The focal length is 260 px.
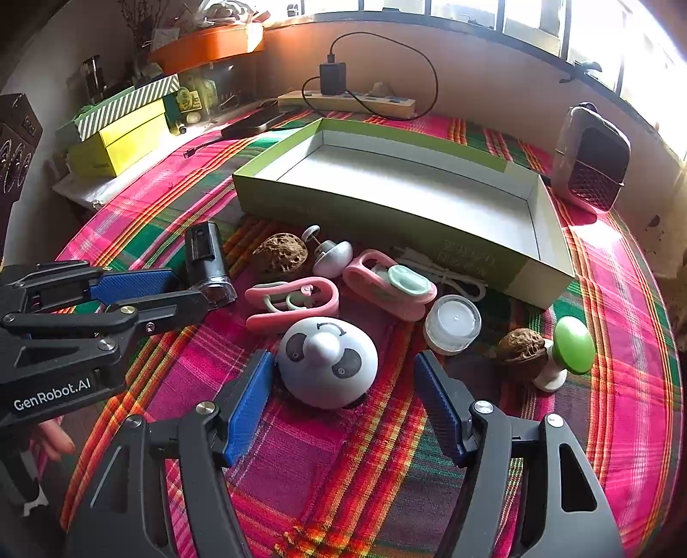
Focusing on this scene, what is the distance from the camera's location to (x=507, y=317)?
137 millimetres

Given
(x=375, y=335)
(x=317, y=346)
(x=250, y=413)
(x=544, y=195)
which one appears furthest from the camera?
(x=544, y=195)

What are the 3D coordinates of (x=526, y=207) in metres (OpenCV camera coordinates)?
(0.185, -0.080, 0.209)

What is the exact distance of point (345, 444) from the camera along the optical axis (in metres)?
0.100

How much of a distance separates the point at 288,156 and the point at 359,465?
9.66 inches

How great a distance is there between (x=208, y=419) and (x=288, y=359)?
0.048 meters

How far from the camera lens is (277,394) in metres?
0.114

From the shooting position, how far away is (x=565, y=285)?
0.118 m

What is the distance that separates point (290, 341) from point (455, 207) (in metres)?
0.174

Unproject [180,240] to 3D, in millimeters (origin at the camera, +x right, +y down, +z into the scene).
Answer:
(-130, -39, 182)

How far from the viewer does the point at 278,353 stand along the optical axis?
0.115 meters

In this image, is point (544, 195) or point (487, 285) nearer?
point (487, 285)

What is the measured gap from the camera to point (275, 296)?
13.2 cm

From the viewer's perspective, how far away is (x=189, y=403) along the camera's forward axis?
0.108m

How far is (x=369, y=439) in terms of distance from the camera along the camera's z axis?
102 mm

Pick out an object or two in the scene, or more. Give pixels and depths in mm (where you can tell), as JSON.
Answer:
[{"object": "plaid bench", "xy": [623, 300]}, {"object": "smooth domed panda toy", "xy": [327, 363], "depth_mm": 104}]

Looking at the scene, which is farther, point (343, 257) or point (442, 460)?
point (343, 257)

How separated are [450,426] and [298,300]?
91mm
